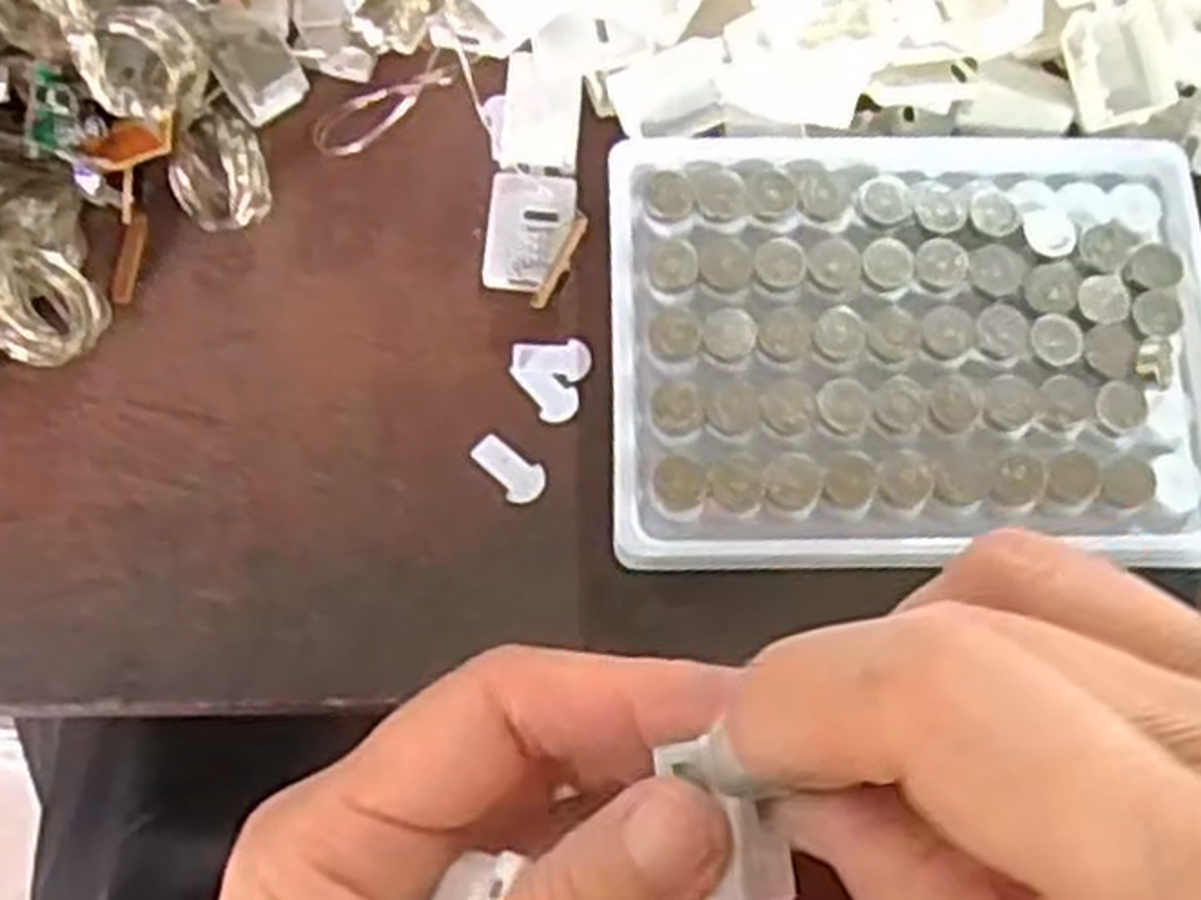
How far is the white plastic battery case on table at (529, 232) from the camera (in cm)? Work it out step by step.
Edge pixels: (529, 173), (529, 294)
Real span ≈ 2.8 cm
Span in pixels = 294 - 173 = 121 px
Focal length ≈ 1280 px
Distance = focal length * real span / span in pixels = 1280 * 2.8 / 121 = 29.6 cm
